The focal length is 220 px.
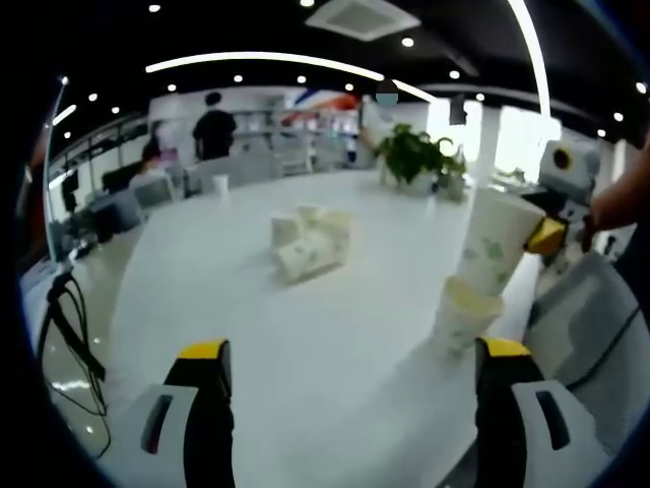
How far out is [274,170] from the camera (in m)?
1.098

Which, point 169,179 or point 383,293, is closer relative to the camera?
point 383,293

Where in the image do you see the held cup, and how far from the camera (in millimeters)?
(492, 242), 141 millimeters

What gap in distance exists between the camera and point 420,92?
4.087m

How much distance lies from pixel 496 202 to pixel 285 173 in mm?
1193

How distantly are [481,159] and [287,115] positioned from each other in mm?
4782

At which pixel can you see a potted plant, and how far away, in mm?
(411,154), 761 mm

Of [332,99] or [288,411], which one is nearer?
[288,411]

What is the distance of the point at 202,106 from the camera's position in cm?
305.5

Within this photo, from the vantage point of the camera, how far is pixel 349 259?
409mm

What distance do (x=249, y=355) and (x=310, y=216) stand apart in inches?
11.27

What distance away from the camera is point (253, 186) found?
3.145 feet

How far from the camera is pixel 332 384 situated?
0.192 m

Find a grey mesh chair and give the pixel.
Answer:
[584, 315]

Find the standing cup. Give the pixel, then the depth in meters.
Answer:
(463, 317), 0.171 meters

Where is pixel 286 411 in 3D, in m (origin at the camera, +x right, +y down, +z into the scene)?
(-0.058, 0.154, 0.159)

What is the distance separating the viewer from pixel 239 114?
12.244 ft

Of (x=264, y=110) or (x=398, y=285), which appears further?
(x=264, y=110)

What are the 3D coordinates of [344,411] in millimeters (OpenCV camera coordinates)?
(-3, 154, 165)

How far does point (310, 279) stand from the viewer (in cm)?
35.2

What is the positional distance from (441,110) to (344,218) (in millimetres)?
5825
